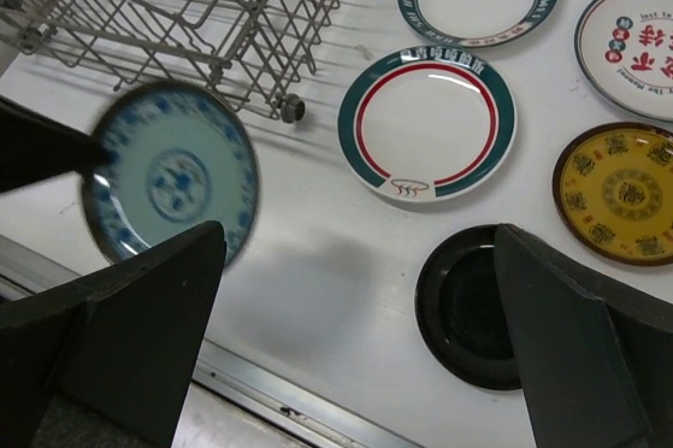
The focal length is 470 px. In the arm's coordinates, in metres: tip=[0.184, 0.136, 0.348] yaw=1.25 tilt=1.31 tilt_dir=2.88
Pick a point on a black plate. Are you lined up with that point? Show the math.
Black plate: at (459, 313)
Going straight down, the gripper lands at: (444, 337)
Gap right in the image ~ 0.015 m
Gap up in the image ~ 0.022 m
Image right, in the arm's axes = (cos(yaw), sin(yaw)) = (cos(1.25), sin(1.25)) = (0.315, 0.949)
Image up, in the arm's axes = (-sin(yaw), cos(yaw)) = (-0.949, 0.315)
Move = gap right * image right + gap up * image up = 0.015 * (0.315, 0.949) + 0.022 * (-0.949, 0.315) = (-0.016, 0.021) m
Goal = tip + move = (0.184, 0.136) + (-0.016, 0.021) = (0.168, 0.157) m
Length of the move = sqrt((-0.016)**2 + 0.021**2) = 0.026 m
Lined up (within 0.02 m)? 0.026 >= 0.02, so no
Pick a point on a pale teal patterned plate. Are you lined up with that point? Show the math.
Pale teal patterned plate: at (181, 170)
Going straight down, the gripper lands at: (444, 337)
Gap right in the image ~ -0.169 m
Gap up in the image ~ 0.099 m
Image right, in the arm's axes = (cos(yaw), sin(yaw)) = (cos(1.25), sin(1.25)) = (0.315, 0.949)
Image up, in the arm's axes = (-sin(yaw), cos(yaw)) = (-0.949, 0.315)
Move = gap right * image right + gap up * image up = -0.169 * (0.315, 0.949) + 0.099 * (-0.949, 0.315) = (-0.147, -0.129) m
Goal = tip + move = (0.184, 0.136) + (-0.147, -0.129) = (0.037, 0.007) m
Length of the move = sqrt((-0.147)**2 + (-0.129)**2) = 0.196 m
Lined up (within 0.02 m)? 0.196 >= 0.02, so no
